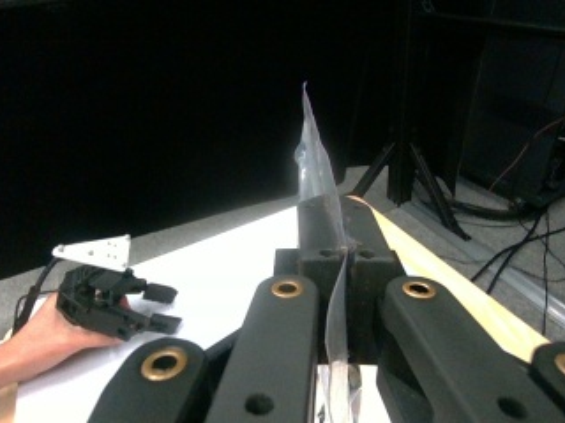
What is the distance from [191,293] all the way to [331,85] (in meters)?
1.030

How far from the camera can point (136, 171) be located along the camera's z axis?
1.206 meters

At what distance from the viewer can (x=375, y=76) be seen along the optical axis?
4.641 ft

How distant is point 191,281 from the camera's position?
0.558 metres

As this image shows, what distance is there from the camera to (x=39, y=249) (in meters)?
1.217

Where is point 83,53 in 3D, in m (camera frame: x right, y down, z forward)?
(-0.503, -0.401, 0.981)

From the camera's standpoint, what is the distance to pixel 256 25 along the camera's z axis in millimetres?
1130

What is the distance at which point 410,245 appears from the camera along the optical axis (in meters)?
0.592

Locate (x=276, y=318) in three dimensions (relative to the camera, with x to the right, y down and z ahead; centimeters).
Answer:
(-0.1, 1.8, 6.5)

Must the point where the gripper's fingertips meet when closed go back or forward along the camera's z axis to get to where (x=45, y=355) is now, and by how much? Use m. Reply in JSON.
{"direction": "forward", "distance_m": 0.308}

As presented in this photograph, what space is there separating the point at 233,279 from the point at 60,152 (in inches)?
31.96

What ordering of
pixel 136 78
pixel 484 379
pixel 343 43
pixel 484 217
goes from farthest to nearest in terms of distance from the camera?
pixel 484 217, pixel 343 43, pixel 136 78, pixel 484 379

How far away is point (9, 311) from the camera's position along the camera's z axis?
1429 millimetres

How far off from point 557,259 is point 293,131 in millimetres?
1031

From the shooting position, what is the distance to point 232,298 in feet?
1.712

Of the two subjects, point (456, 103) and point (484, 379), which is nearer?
point (484, 379)

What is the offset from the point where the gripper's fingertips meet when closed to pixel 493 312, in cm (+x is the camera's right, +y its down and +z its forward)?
(25.4, 12.1, 36.1)

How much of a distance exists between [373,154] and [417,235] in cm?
39.0

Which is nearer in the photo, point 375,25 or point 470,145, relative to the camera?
point 375,25

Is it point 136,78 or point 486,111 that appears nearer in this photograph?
point 136,78

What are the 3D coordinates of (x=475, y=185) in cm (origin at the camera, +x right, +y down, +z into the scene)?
(88.5, -11.7, 172.6)

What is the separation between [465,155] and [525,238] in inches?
16.72

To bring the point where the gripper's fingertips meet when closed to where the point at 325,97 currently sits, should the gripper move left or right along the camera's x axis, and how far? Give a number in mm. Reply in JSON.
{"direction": "right", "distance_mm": 143}

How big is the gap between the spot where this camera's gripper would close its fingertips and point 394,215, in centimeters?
158.7

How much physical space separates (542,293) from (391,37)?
1004 millimetres

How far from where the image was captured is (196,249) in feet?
2.021

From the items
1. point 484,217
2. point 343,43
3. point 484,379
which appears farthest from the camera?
point 484,217
